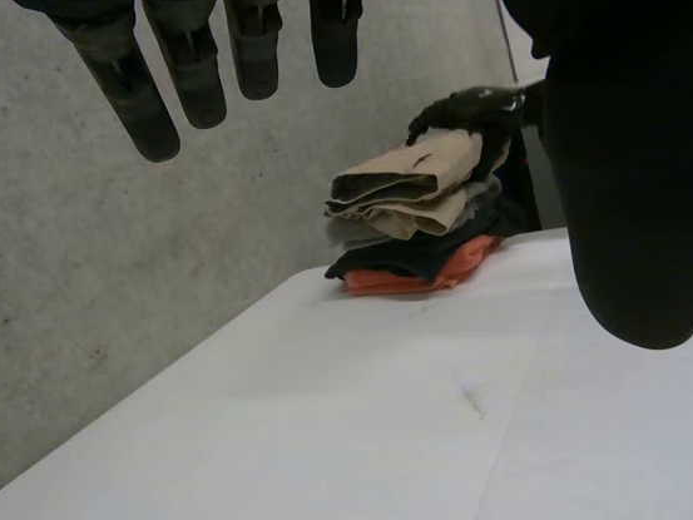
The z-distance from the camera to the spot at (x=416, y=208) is 24 in.
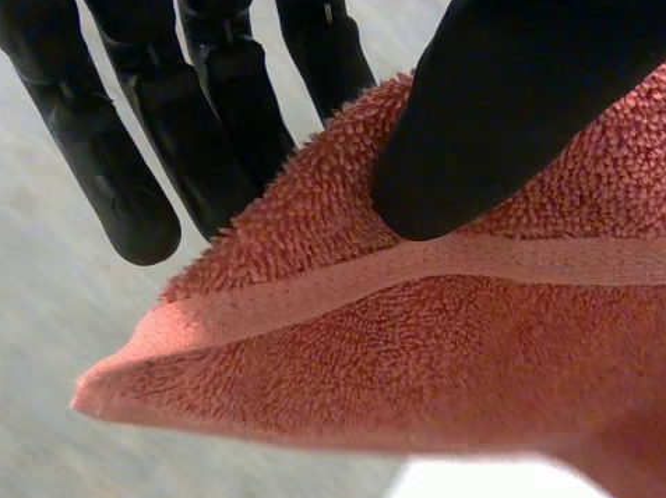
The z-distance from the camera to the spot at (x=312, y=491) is 18 in.
